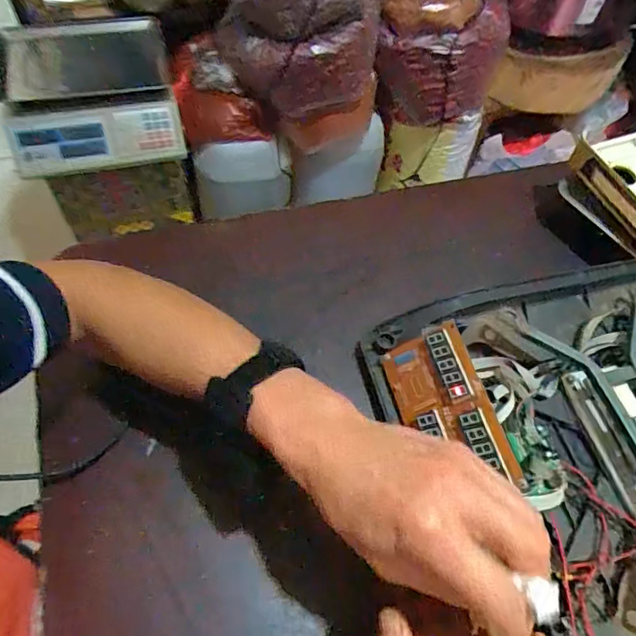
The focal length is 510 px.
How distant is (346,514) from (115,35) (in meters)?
1.172

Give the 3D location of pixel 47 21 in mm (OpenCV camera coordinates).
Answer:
(-580, -636, 1085)

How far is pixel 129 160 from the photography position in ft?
3.424

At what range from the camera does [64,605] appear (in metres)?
0.390

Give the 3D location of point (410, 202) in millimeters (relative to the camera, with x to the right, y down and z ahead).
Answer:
(120, -149, 660)

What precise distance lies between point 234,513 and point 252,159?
34.10 inches

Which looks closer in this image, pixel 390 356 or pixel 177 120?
pixel 390 356

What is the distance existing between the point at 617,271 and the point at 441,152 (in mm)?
776

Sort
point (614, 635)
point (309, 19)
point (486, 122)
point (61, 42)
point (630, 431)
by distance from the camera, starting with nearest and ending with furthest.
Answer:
point (614, 635) → point (630, 431) → point (309, 19) → point (61, 42) → point (486, 122)

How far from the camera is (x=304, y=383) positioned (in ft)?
1.083

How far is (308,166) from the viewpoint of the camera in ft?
3.839

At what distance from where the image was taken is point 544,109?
1.307 metres

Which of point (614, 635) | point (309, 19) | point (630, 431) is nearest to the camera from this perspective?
point (614, 635)

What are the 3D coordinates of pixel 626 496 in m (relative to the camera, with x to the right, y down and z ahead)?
(0.260, 0.151, 0.433)

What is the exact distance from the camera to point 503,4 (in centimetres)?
122.6

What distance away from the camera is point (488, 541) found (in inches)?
9.97

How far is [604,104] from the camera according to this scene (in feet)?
4.788

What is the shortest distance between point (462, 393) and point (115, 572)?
317 mm

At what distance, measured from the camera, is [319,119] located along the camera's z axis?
43.14 inches

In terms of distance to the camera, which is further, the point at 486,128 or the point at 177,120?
the point at 486,128

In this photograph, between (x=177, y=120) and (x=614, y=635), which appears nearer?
(x=614, y=635)

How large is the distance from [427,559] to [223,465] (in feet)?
0.765

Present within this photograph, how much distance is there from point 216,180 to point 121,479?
87.3cm
